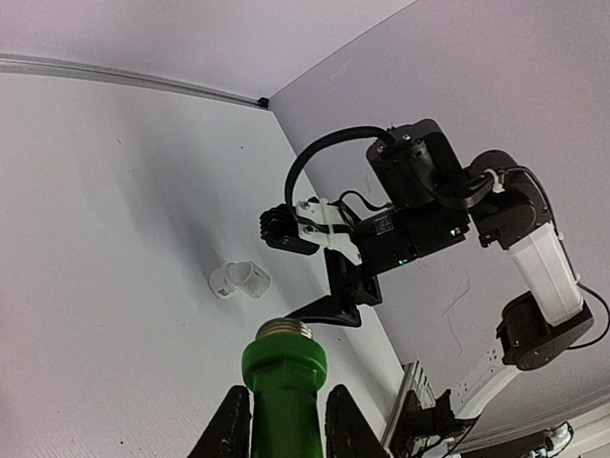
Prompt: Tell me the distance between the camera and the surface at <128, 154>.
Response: ~37.0 centimetres

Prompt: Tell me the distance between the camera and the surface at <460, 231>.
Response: ~29.1 centimetres

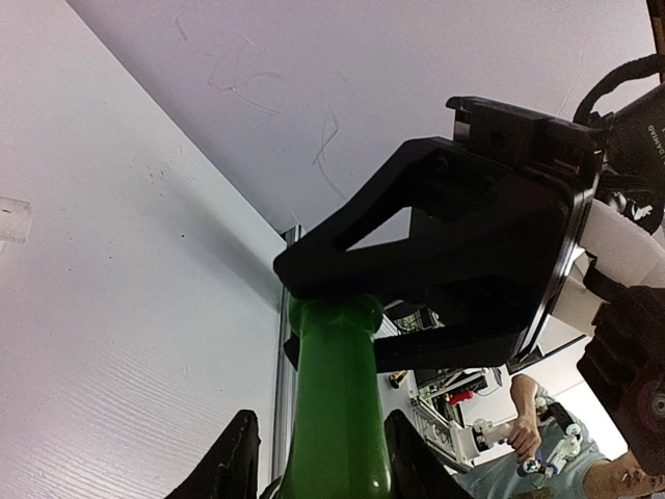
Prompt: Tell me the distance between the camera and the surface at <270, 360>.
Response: ~49.0 centimetres

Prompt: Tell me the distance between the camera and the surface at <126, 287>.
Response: ~33.2 centimetres

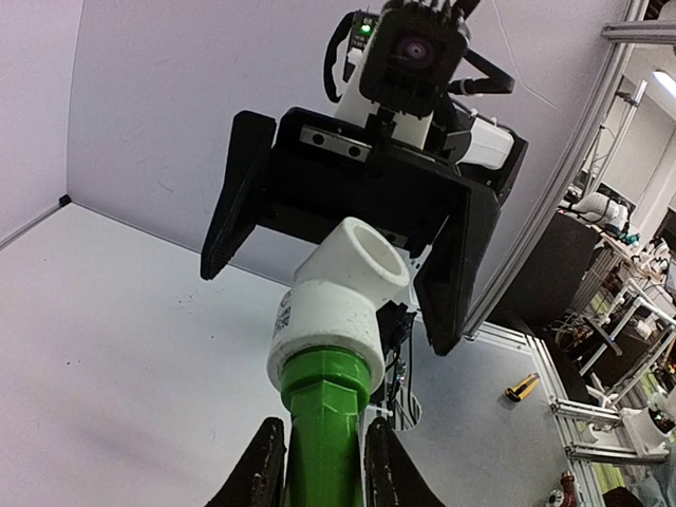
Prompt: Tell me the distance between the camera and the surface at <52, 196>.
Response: ~69.7 centimetres

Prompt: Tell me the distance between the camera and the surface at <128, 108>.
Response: ~63.7 centimetres

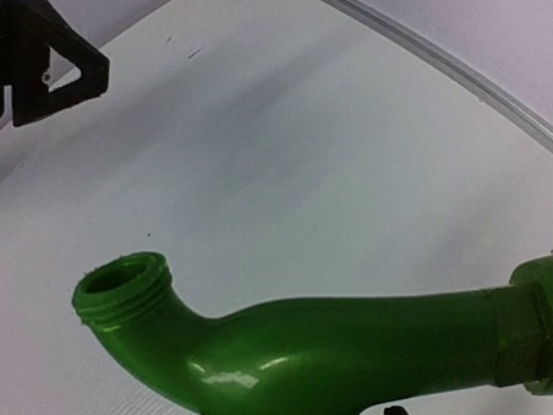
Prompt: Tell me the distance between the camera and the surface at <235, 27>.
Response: ~55.4 centimetres

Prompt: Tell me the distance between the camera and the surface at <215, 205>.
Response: ~42.7 centimetres

